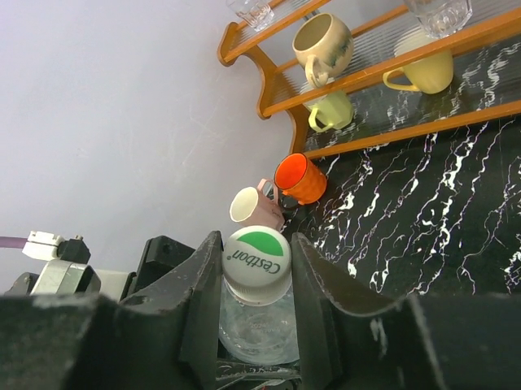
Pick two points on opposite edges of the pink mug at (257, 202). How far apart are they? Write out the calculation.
Physical size ≈ 10.2 cm
Edges: (233, 199), (278, 205)
Size in pixels = √((278 - 233)² + (205 - 199)²) = 45 px
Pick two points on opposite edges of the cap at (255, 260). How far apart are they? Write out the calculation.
Physical size ≈ 3.4 cm
Edges: (255, 226), (257, 304)
Size in pixels = √((257 - 255)² + (304 - 226)²) = 78 px
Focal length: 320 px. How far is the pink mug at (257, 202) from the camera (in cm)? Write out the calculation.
Depth = focal length · physical size / size in pixels = 320 · 10.2 / 45 = 72.5 cm
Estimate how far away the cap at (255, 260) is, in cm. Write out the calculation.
Depth = focal length · physical size / size in pixels = 320 · 3.4 / 78 = 13.9 cm
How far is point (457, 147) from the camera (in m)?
0.550
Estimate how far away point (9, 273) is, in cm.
61.3
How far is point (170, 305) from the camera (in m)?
0.068
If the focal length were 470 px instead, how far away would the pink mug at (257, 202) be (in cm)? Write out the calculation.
Depth = focal length · physical size / size in pixels = 470 · 10.2 / 45 = 106.5 cm
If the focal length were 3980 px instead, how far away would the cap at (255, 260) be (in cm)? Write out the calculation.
Depth = focal length · physical size / size in pixels = 3980 · 3.4 / 78 = 173.5 cm
